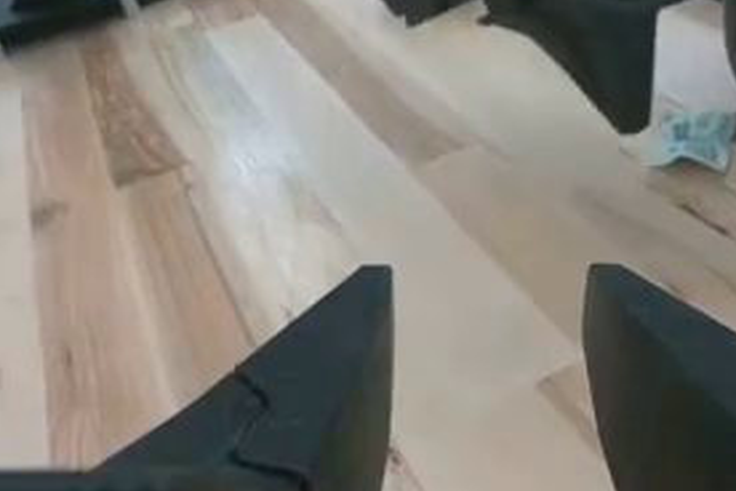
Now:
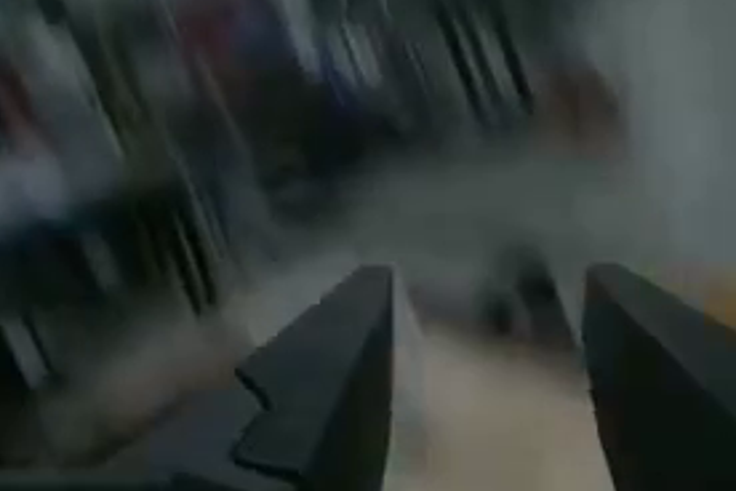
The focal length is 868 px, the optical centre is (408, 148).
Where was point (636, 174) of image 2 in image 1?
out of view
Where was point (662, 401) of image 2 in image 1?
on the gripper
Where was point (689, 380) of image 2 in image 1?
on the gripper
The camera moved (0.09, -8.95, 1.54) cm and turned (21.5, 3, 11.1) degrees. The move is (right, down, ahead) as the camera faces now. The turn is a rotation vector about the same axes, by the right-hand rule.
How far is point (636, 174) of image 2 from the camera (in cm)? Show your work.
Match in image 1: out of view, so can't triangulate
Depth by eye ≈ 333.1 cm
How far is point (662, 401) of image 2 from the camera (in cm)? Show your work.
Match in image 1: it moves with the camera, so can't triangulate
Depth by eye ≈ 8.1 cm
